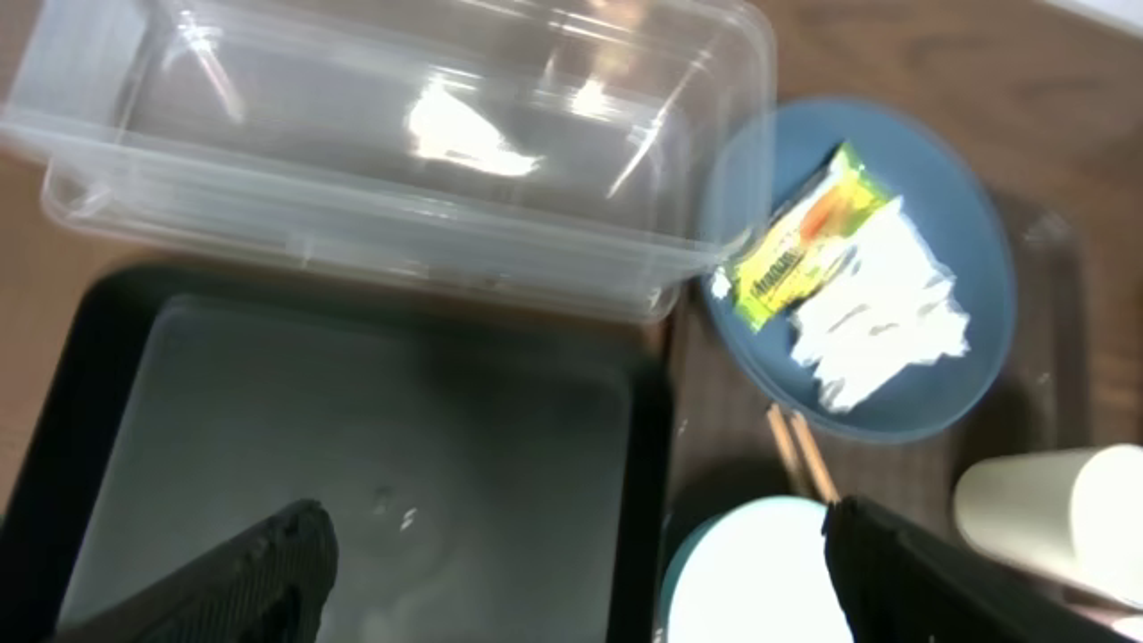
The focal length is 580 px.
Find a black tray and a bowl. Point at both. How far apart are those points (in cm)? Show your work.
Black tray: pixel (256, 393), depth ≈ 28.5 cm
Bowl: pixel (931, 393), depth ≈ 33.5 cm
Offset in the image plane ≈ 36.5 cm
Depth offset = 33.5 - 28.5 = 5.0 cm
Distance = sqrt(offset in the image plane^2 + depth offset^2) = sqrt(36.5^2 + 5.0^2) = 36.8 cm
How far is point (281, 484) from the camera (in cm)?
27.9
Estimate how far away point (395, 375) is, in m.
0.302
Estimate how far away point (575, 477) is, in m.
0.312
